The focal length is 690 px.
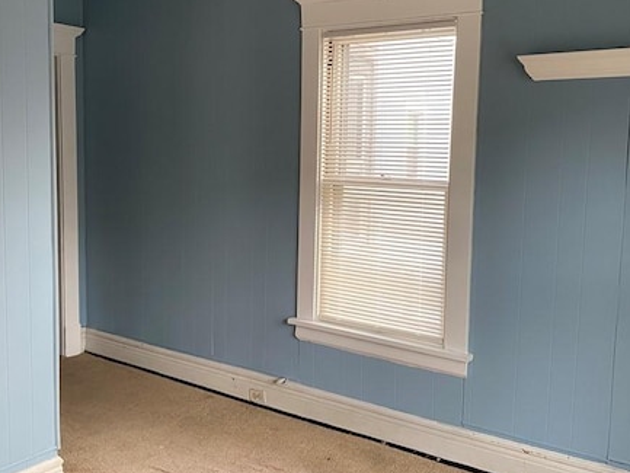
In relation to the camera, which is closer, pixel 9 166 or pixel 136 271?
pixel 9 166

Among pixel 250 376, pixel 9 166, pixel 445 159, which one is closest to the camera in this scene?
pixel 9 166

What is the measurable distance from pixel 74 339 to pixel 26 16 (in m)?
2.55

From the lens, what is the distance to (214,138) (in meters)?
3.79

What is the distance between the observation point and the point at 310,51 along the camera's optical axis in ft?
11.0

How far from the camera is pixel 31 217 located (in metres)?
2.63

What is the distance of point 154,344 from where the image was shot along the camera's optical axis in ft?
14.0

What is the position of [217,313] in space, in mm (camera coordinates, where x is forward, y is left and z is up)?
(3917, 548, -434)

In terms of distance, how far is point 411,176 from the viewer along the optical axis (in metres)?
3.15

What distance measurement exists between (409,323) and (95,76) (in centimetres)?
254

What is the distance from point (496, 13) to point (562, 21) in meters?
0.27

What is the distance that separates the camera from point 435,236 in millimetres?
3112

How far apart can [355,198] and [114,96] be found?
5.94ft

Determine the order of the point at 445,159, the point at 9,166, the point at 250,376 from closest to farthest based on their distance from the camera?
the point at 9,166 → the point at 445,159 → the point at 250,376

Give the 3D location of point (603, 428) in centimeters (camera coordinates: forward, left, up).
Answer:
(276, -115, -77)

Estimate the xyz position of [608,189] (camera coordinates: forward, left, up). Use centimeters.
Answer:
(265, -113, 18)

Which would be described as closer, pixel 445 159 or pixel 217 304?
pixel 445 159

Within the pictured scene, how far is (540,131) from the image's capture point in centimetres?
278

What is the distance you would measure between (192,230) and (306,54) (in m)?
1.22

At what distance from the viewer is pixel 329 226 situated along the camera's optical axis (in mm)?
3440

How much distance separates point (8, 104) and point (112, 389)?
6.51 feet

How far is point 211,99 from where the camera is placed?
3.79m
